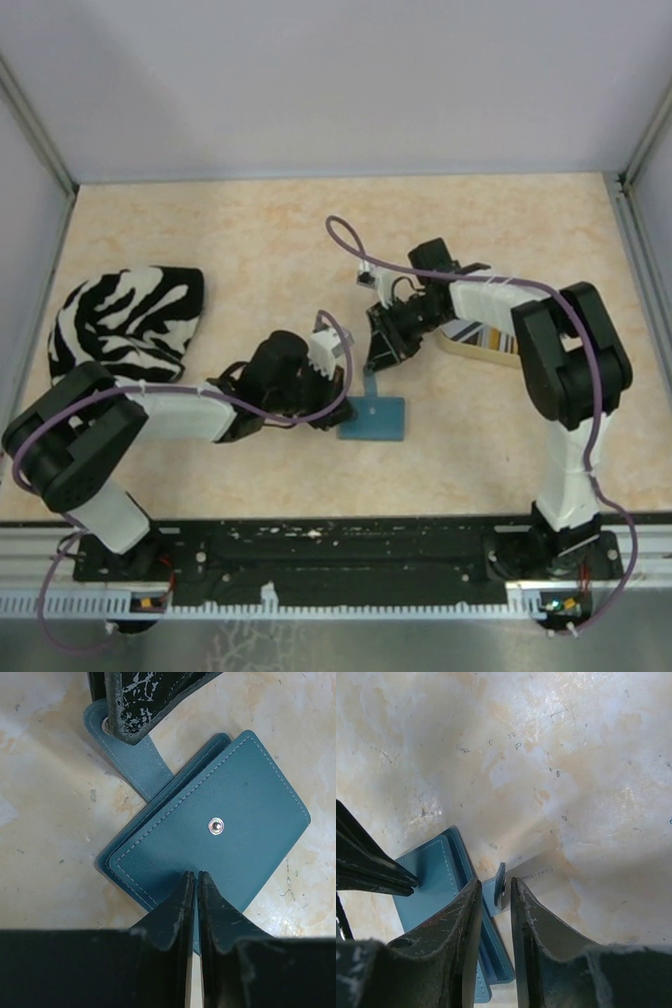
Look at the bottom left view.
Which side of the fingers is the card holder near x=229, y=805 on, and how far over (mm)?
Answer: right 19
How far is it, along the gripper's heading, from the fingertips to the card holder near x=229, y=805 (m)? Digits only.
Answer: 0.038
